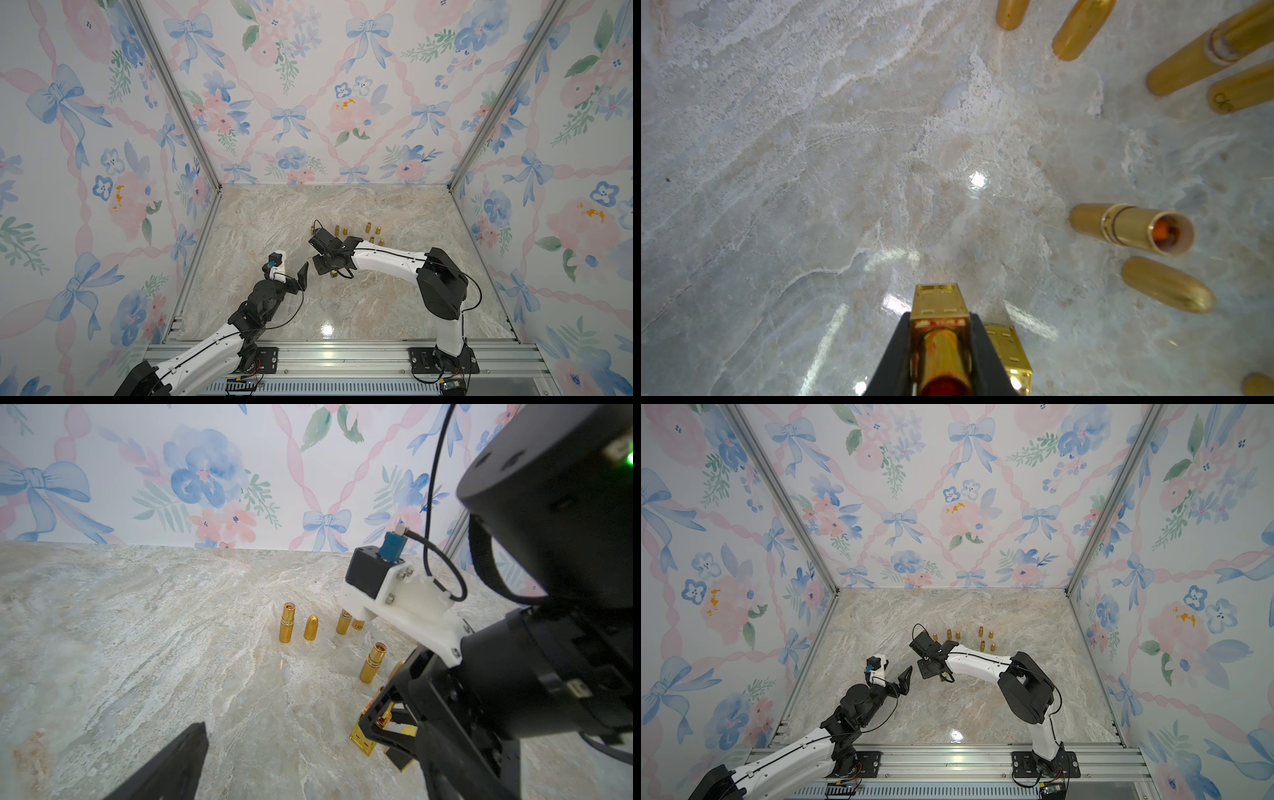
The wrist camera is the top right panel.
What distance is the square gold cap at pixel (x=1008, y=356) from the camera at? (in mm) Answer in a sentence.
Answer: It's about 120 mm away.
At what distance from the camera does the square gold lipstick at pixel (x=937, y=303) appear? (in mm) Answer in a sentence.
Answer: Its depth is about 92 mm.
From the camera, how far is pixel (x=728, y=234)? (in mm) Tell me briefly.
Answer: Looks like 161 mm.
